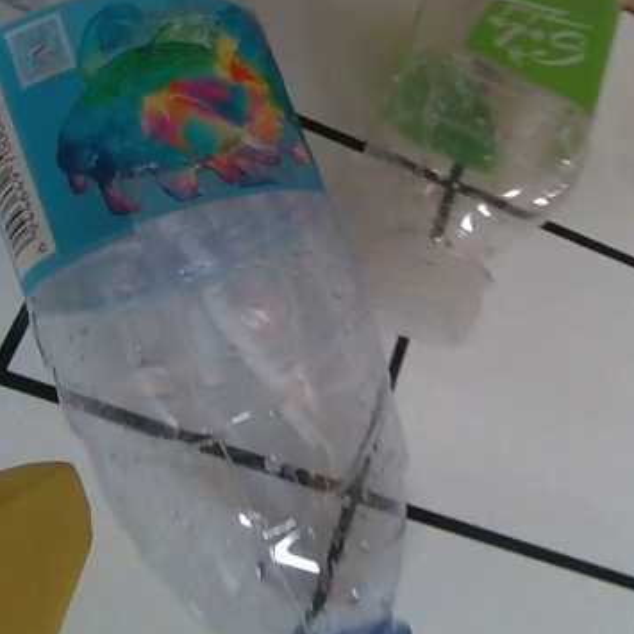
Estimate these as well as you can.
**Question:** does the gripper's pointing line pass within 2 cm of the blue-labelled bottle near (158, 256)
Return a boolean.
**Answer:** false

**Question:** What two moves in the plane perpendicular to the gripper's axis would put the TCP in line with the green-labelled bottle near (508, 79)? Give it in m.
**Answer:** right by 0.020 m / up by 0.029 m

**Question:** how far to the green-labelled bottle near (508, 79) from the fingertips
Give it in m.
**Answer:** around 0.118 m

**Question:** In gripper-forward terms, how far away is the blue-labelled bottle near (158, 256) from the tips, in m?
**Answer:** around 0.051 m

